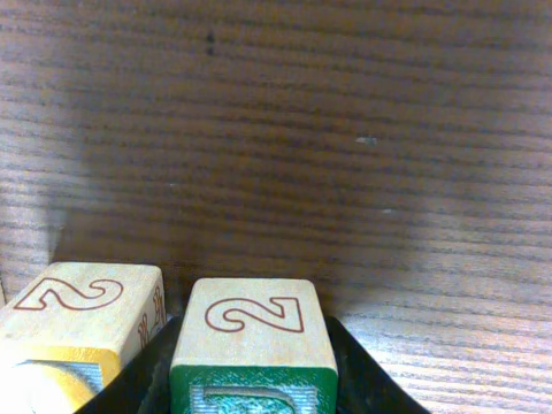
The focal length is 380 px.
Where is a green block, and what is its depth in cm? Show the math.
Pixel: (253, 345)
Edge pixels: (177, 346), (331, 346)
Size in the image = 331 - 177 = 154 px
True size: about 3.0 cm
Distance from the camera = focal length * true size / size in the image = 380 * 3.0 / 154 = 7.4 cm
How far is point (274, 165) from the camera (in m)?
0.08
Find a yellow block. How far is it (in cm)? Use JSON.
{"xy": [66, 334], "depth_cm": 6.9}
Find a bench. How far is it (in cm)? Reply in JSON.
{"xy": [336, 138], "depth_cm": 8.1}
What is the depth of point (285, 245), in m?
0.09
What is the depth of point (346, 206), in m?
0.09
